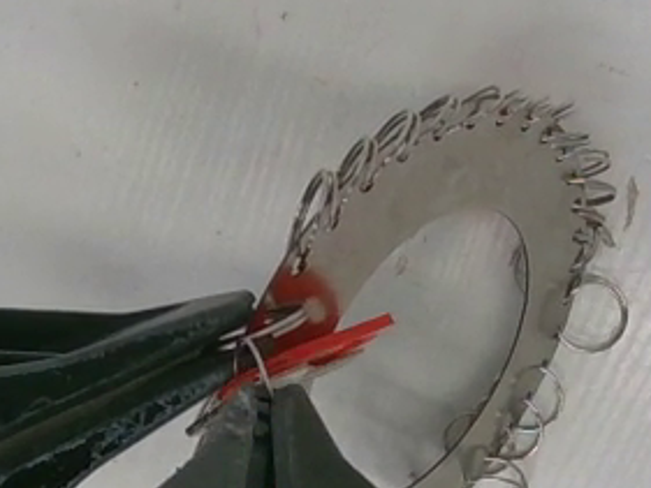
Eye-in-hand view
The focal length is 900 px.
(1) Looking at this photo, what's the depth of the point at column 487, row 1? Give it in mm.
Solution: In camera coordinates, the point at column 487, row 1 has a depth of 291 mm.
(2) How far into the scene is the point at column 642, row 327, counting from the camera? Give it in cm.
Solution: In this image, the depth of the point at column 642, row 327 is roughly 28.1 cm.
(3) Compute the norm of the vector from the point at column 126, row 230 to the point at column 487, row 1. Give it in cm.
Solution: As the crow flies, the point at column 126, row 230 to the point at column 487, row 1 is 14.4 cm.
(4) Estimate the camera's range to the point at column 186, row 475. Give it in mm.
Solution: The estimated depth of the point at column 186, row 475 from the camera is 102 mm.
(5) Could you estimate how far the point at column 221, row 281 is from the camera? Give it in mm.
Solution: In camera coordinates, the point at column 221, row 281 has a depth of 312 mm.
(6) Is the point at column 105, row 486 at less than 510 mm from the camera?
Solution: Yes.
